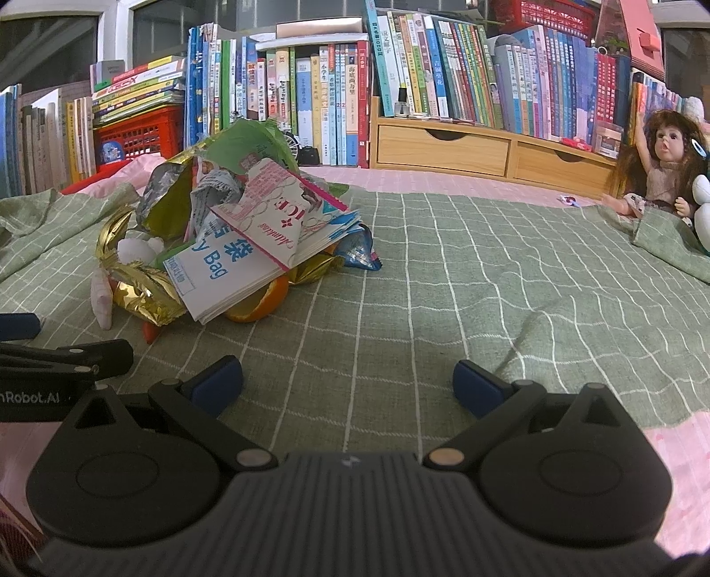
Has the surface at (142, 502) got more than 2 cm of space between it and the camera? Write 1 for yes and 0 for no.
Answer: 1
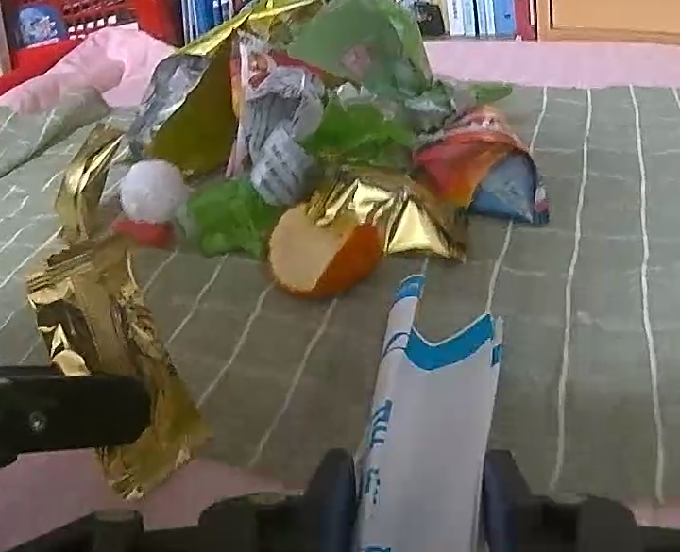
Has the surface at (303, 197) got more than 20 cm of space between it and the camera? Write 1 for yes and 0 for no.
Answer: 1
